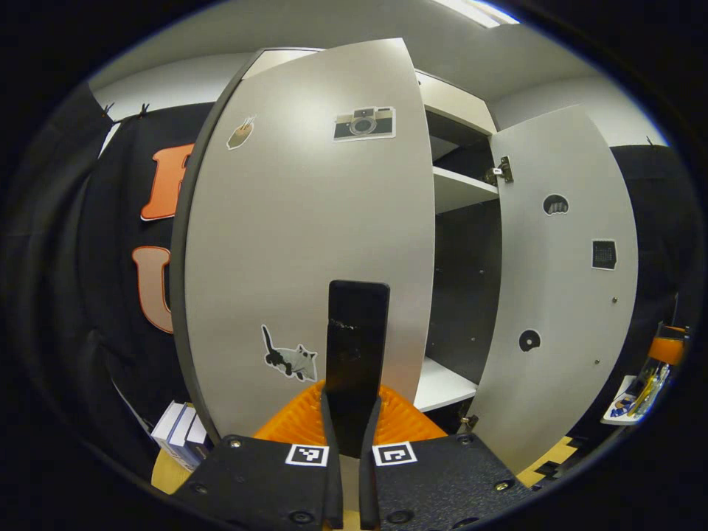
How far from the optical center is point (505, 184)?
34.9 centimetres

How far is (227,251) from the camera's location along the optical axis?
0.205 metres

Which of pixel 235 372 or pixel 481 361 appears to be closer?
pixel 235 372

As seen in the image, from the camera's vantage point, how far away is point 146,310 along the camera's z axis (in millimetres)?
538

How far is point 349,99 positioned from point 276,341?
10.56 inches

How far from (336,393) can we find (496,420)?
427mm

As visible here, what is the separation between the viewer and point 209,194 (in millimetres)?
205

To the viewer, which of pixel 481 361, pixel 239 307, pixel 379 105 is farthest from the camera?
pixel 481 361

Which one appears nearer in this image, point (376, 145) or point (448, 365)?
point (376, 145)

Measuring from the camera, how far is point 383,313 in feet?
0.362

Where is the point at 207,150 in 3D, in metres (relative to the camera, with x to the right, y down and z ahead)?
(-0.171, -0.155, 0.208)

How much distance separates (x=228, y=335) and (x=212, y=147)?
0.798 ft

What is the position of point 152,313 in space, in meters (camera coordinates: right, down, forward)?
(-0.658, 0.174, 0.547)

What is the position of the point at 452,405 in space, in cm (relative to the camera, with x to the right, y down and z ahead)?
(23.6, 37.1, 42.9)

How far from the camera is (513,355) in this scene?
31.2 centimetres

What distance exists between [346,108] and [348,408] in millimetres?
262

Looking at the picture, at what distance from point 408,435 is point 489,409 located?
1.399 feet

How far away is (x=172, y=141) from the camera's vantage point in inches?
21.32

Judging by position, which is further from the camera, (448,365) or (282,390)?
(448,365)

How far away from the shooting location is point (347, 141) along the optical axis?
176 mm

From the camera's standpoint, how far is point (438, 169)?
332 millimetres

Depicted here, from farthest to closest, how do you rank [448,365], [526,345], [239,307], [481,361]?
[448,365], [481,361], [526,345], [239,307]

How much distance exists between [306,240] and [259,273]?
5.8 centimetres
